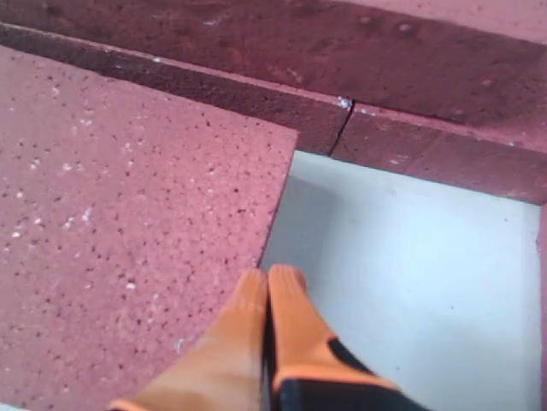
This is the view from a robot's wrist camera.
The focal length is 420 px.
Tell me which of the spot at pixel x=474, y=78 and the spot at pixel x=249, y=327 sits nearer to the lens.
Going with the spot at pixel x=249, y=327.
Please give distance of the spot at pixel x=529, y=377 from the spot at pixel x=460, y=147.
Approximately 10.4 centimetres.
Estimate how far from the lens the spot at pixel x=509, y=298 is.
Somewhere near 19.4 centimetres.
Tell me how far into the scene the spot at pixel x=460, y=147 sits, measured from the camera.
Somewhere near 17.8 centimetres.
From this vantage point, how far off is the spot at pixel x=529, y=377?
Maybe 18.3 centimetres.
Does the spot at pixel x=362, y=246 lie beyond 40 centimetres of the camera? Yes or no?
no
